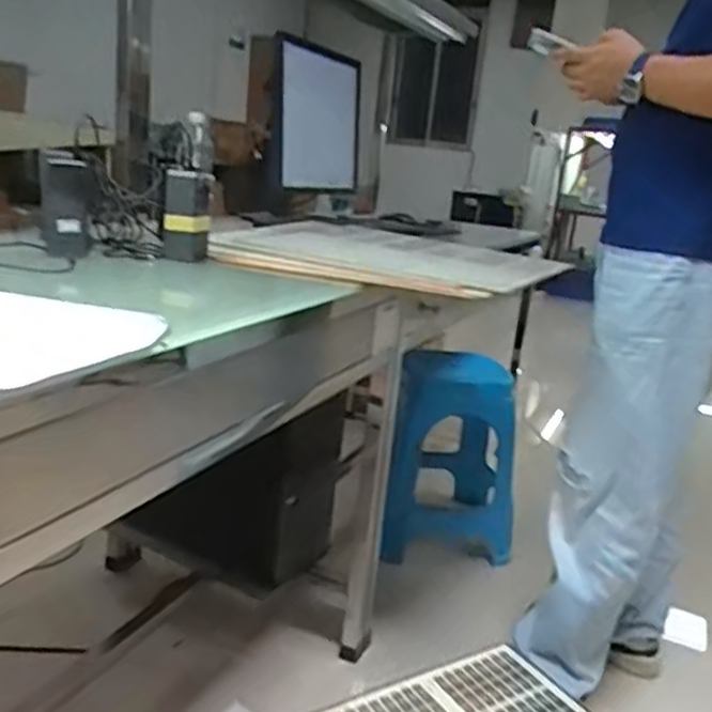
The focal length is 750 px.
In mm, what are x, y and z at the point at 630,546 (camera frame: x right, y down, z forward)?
(436, 303, 1186)

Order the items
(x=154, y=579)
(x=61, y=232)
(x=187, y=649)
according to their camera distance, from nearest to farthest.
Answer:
(x=61, y=232)
(x=187, y=649)
(x=154, y=579)

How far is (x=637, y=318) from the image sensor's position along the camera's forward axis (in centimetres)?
115.3

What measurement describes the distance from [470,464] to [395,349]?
2.863ft

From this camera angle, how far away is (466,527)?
1831mm

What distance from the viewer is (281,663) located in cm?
140.5

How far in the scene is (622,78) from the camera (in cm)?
118.7

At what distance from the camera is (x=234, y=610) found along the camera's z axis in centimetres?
141.3

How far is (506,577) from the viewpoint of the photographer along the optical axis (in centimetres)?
183.0

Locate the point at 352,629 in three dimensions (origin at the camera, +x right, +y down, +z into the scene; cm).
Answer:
(-0.7, 51.7, 141.4)

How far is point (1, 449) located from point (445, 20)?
2.099m

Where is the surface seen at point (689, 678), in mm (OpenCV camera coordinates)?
(949, 918, 2128)

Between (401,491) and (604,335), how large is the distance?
759mm

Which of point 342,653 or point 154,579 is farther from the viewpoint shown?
point 154,579

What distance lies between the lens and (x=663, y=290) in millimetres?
1138

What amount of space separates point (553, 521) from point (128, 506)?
82.2cm

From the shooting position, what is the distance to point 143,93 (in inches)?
58.49

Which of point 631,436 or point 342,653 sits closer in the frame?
point 631,436

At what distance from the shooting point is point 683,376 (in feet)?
3.775

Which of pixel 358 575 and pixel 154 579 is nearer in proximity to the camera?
pixel 358 575

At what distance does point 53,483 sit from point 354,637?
956 millimetres

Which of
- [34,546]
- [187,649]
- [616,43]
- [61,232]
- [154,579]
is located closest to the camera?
[34,546]

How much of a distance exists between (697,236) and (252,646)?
1.072m
